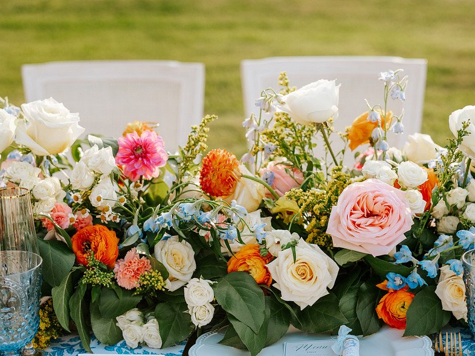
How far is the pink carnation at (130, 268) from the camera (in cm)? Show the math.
Endpoints: (145, 257), (119, 286)
Real size ~ 7.2 cm
Size in the image = sqrt((145 - 119)**2 + (286 - 257)**2) = 39 px
Focal length ~ 690 px
Distance = focal length * real size / size in the image = 690 * 7.2 / 39 = 127.4 cm
